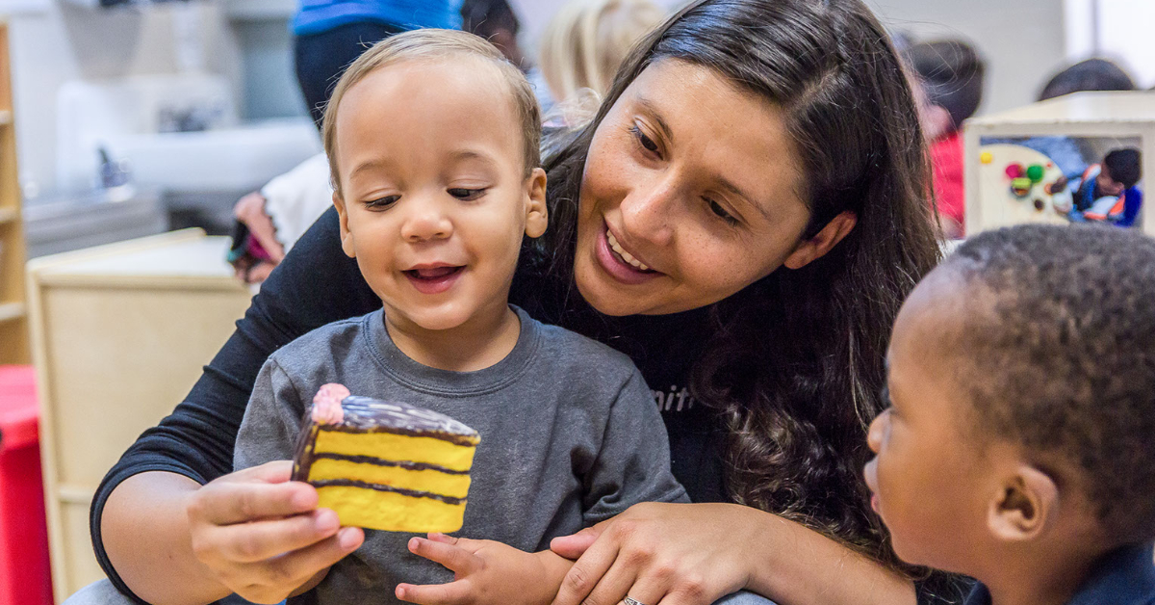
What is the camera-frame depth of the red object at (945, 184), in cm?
332.4
